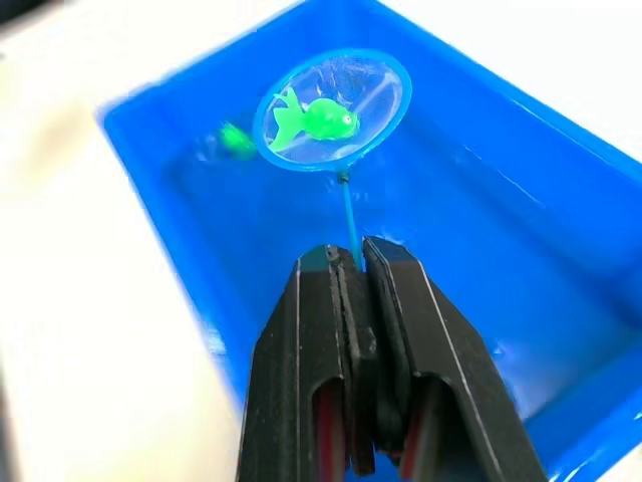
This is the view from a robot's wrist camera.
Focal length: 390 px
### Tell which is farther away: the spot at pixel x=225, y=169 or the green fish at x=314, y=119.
the spot at pixel x=225, y=169

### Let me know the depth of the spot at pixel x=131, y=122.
0.250 m

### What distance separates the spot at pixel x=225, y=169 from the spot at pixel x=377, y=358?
0.234 m

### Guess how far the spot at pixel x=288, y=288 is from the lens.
0.070 m

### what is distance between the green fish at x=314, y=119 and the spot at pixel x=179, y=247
0.088 m

